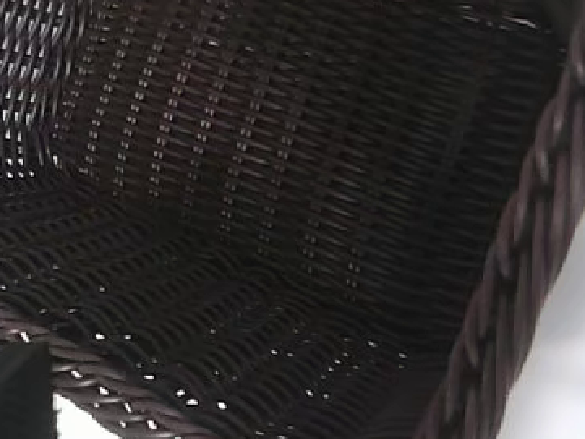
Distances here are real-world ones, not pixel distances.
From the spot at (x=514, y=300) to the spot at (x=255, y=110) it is 8.1 inches.
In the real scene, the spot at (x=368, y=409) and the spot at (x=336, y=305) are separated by 2.7 inches, point to point.
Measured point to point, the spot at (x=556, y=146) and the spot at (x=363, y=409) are 4.7 inches apart.
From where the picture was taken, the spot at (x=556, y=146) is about 6.5 inches away.
